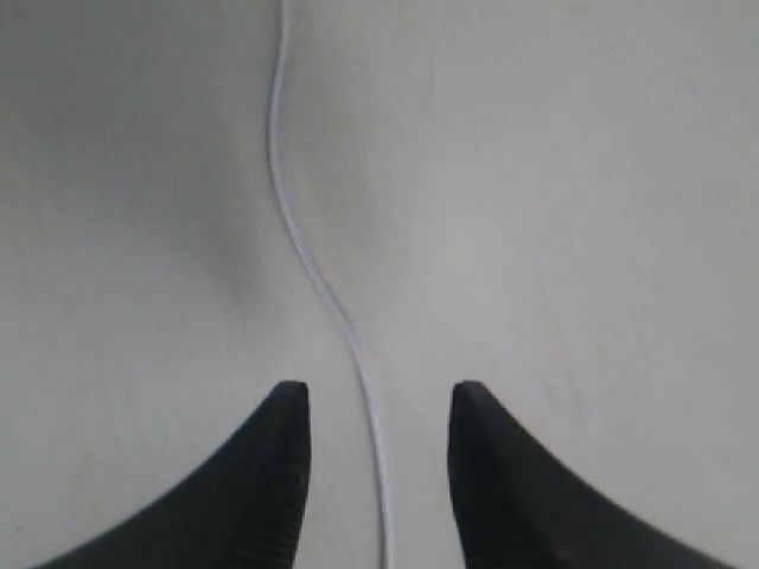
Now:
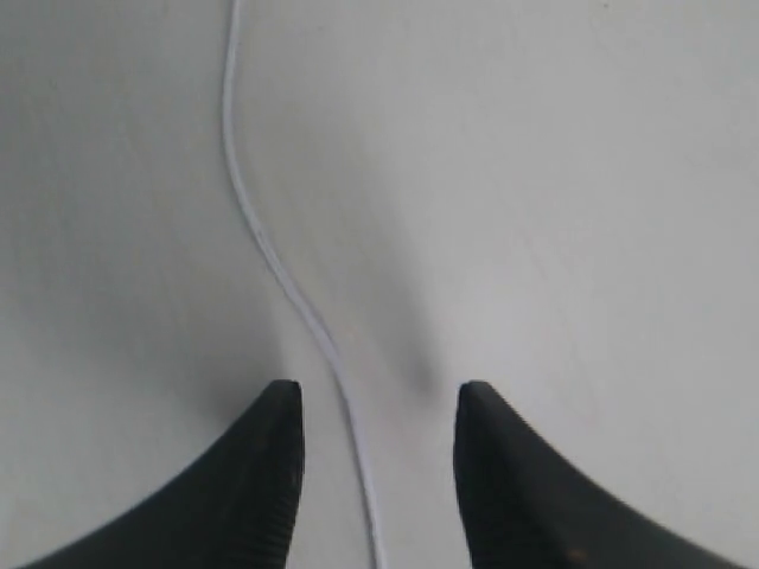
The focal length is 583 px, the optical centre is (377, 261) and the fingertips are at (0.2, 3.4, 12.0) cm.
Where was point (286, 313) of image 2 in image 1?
[316, 308]
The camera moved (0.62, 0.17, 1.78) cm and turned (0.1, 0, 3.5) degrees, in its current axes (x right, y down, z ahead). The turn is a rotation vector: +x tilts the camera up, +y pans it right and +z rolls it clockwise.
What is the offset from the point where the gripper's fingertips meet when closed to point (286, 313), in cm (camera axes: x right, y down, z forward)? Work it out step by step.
In image 1: (316, 308)
Lens distortion: small
Corrected for the turn = (316, 308) rotated by (-0.1, 0, -3.5) degrees = (319, 313)
Disparity in x = 319 - 286 = 33 px
Pixels from centre = 319 - 377 = -58 px
Depth = (focal length · move right - pixels from centre · move ahead) / disparity = (583 · 0.62 - (-58) · 1.78) / 33 = (361.46 - (-103.24)) / 33 = 464.7 / 33 = 14.1 cm
Right of the camera = (x - centre x) · depth / focal length = (286 - 377) · 14.1 / 583 = -2.2 cm
Down from the camera = (y - centre y) · depth / focal length = (313 - 261) · 14.1 / 583 = 1.3 cm
From the fingertips = (right, down, depth) - fingertips = (-2.2, 1.3, 14.1) - (0.2, 3.4, 12.0) = (-2.4, -2.1, 2.1) cm
Would the fingertips close on that exact spot? no
